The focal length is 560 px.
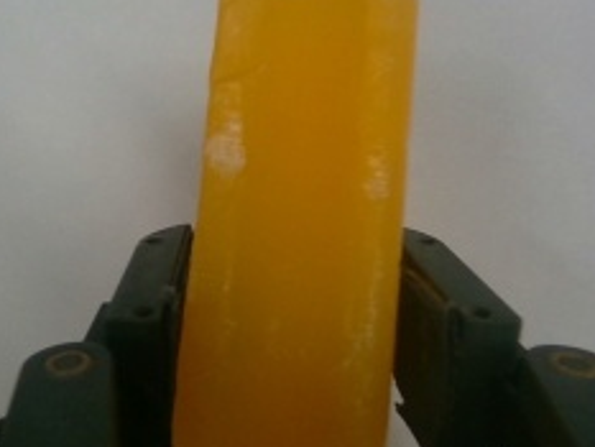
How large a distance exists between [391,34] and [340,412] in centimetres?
5.6

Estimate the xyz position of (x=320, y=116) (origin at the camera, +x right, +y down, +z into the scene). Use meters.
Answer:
(0.003, -0.016, 0.083)

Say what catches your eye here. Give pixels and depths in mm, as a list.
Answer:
- waxy orange bar (300, 289): 80 mm

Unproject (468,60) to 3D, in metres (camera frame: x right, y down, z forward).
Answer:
(0.044, -0.042, 0.150)

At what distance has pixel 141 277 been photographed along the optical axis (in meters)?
0.084

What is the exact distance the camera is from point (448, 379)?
7.6 cm

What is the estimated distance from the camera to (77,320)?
0.461 ft

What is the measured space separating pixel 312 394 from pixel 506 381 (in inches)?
1.01

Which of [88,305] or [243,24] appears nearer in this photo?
[243,24]

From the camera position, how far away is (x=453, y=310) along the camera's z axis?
7.7 cm

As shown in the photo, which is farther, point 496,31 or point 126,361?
point 496,31

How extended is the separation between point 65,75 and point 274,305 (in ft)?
0.342

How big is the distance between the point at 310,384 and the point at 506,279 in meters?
0.084

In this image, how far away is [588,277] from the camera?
14.6 cm

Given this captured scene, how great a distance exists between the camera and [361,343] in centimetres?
8.0

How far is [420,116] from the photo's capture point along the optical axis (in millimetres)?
149

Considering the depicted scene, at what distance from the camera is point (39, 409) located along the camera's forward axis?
2.27 inches
